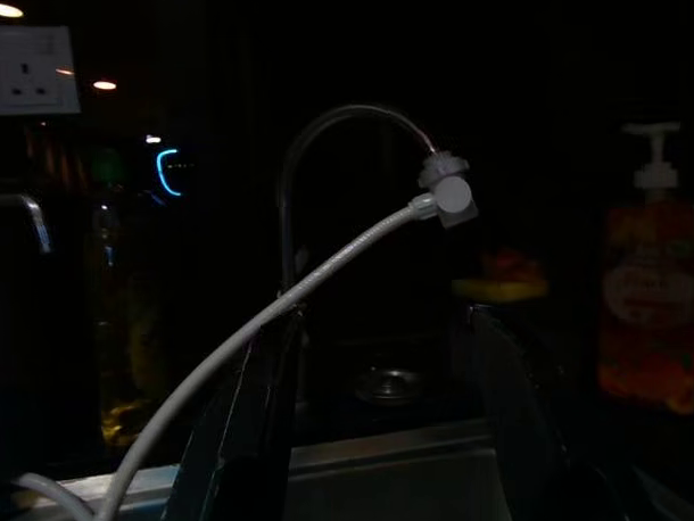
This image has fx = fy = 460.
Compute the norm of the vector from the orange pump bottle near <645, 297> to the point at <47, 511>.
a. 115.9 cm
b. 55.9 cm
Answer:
b.
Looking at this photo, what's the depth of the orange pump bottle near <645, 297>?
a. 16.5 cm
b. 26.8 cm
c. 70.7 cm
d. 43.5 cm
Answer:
d.
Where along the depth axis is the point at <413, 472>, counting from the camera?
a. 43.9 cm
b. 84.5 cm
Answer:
a.
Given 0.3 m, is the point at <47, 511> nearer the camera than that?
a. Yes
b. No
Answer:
b.
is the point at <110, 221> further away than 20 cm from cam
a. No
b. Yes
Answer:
b.
